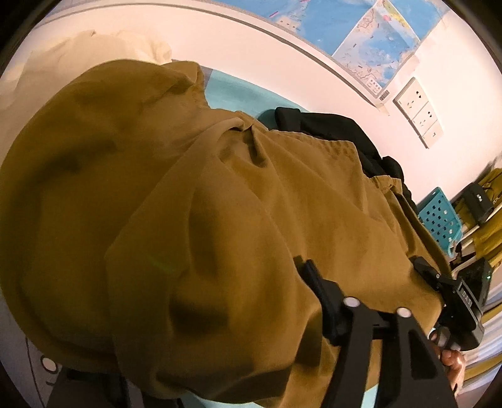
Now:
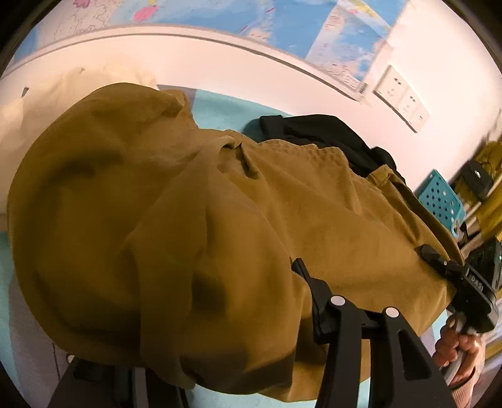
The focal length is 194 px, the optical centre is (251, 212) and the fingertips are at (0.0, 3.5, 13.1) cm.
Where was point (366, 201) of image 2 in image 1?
[374, 202]
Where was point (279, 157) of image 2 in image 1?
[291, 143]
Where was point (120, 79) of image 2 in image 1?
[133, 46]
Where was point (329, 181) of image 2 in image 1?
[341, 176]
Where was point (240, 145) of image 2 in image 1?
[250, 128]
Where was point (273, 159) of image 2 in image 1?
[284, 144]
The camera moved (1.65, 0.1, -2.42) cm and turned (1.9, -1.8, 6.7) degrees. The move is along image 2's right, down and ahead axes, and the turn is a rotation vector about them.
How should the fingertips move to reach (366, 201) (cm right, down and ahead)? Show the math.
Same point in image 1: (374, 202)
Lens distortion: too large to triangulate
Depth by eye ~ 22.4 cm
Right of the camera ~ 15.3 cm
Down from the camera ~ -1.5 cm
From the fingertips = (right, down, depth) - fingertips = (15.3, -1.5, 22.4) - (0.0, 3.5, 13.1) = (15.3, -5.0, 9.3) cm
Between the fingers? no
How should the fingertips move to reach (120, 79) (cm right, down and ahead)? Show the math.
Same point in image 1: (133, 46)
Lens distortion: too large to triangulate
Depth by eye ~ 15.4 cm
Right of the camera ~ -16.1 cm
Down from the camera ~ -16.5 cm
From the fingertips = (right, down, depth) - fingertips = (-16.1, -16.5, 15.4) - (0.0, 3.5, 13.1) = (-16.1, -20.0, 2.3) cm
Between the fingers? no
